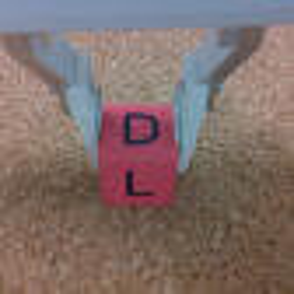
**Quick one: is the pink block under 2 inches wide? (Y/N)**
Y.

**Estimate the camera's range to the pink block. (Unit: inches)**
6.3 inches.

